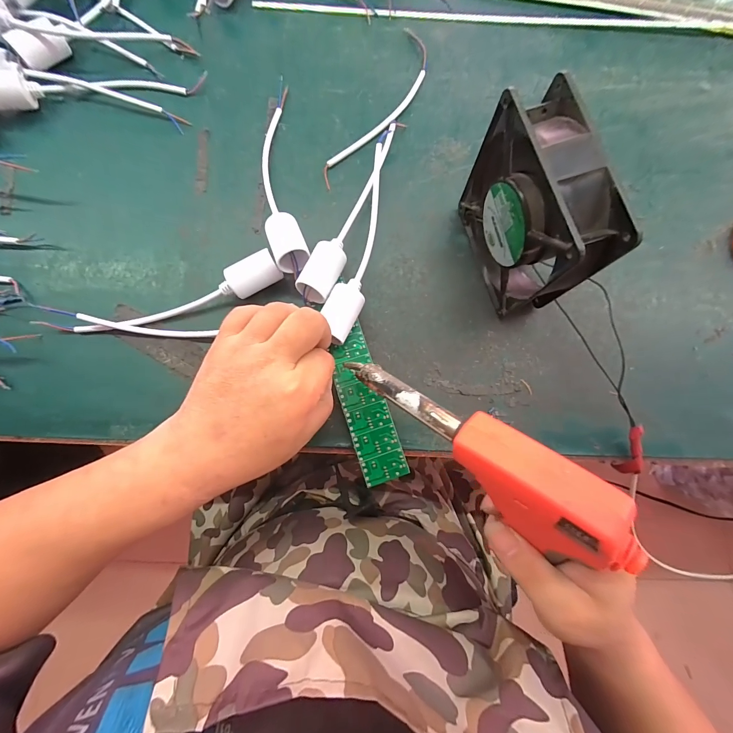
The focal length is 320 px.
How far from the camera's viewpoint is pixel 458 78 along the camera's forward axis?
34.3 cm

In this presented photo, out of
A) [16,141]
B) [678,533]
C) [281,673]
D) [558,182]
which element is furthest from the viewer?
[678,533]

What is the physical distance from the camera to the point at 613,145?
331 millimetres

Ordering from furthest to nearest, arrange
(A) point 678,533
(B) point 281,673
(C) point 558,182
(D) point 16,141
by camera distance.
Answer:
1. (A) point 678,533
2. (D) point 16,141
3. (C) point 558,182
4. (B) point 281,673

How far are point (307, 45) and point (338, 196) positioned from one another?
7.06 inches

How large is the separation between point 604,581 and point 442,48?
491 mm

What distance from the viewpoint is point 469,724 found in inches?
6.28

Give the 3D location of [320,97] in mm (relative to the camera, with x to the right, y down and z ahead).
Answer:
(-47, -275, 331)

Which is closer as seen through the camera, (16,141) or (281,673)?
(281,673)

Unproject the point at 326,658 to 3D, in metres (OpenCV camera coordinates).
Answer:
(-0.018, 0.132, 0.146)

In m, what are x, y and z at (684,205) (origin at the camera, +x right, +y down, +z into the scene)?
(0.309, -0.157, 0.314)

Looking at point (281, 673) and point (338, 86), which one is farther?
point (338, 86)

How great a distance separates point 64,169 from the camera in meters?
0.317

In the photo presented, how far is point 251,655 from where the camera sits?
15.6 cm

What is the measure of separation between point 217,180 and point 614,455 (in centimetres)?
44.1

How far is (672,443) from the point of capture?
276 millimetres

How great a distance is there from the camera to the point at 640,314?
299mm

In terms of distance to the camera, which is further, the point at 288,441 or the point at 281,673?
the point at 288,441

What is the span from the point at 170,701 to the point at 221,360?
0.539 feet

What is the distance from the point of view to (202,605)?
7.45 inches

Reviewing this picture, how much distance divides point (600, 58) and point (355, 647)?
56.1cm

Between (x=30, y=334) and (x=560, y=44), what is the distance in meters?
0.590

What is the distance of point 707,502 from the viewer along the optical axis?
880 mm
